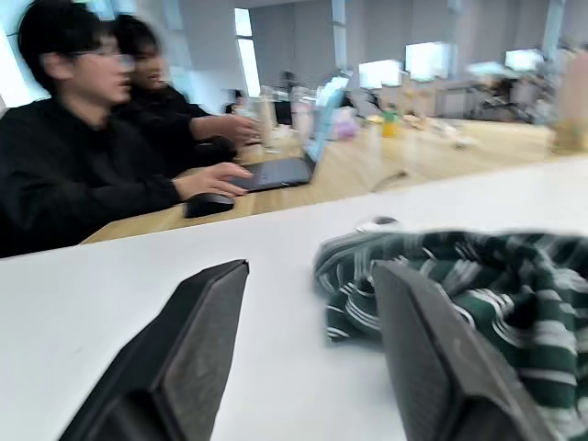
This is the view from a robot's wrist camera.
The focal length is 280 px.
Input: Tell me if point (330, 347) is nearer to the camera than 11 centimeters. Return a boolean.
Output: false
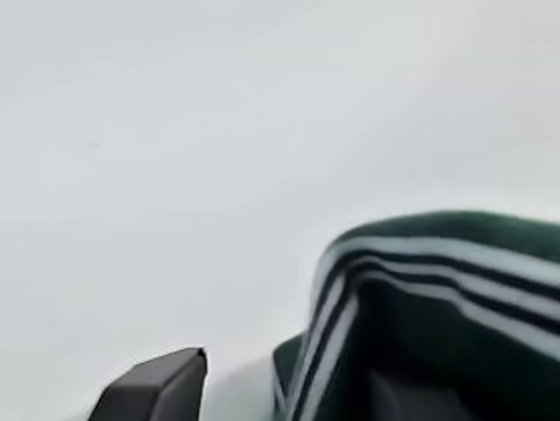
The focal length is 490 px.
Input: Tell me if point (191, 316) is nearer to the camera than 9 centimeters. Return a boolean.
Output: false
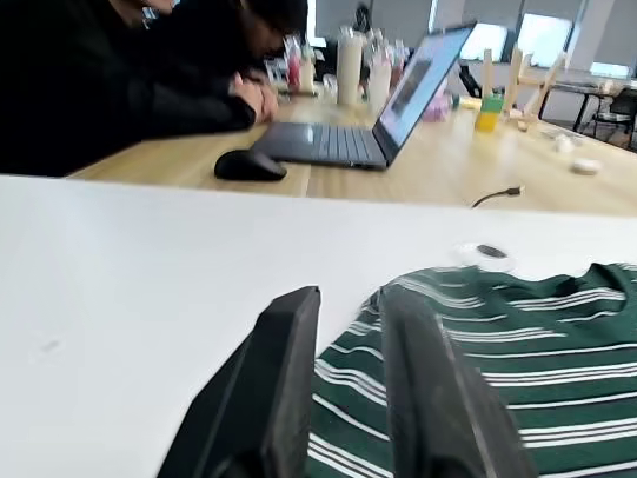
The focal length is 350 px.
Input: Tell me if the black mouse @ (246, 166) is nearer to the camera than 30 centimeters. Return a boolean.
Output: false
